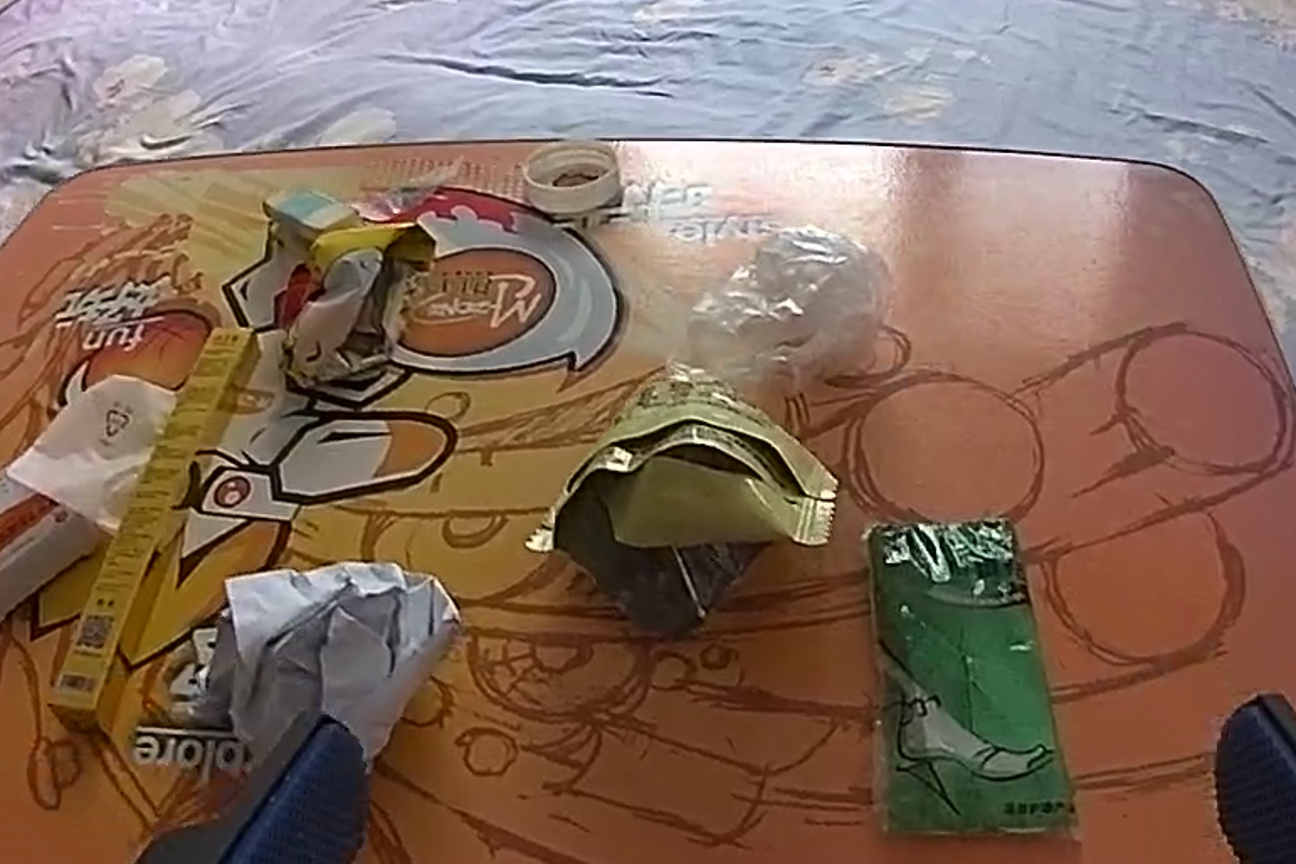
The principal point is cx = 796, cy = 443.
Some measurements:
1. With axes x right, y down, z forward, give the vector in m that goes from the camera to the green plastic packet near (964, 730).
(0.038, 0.072, 0.233)
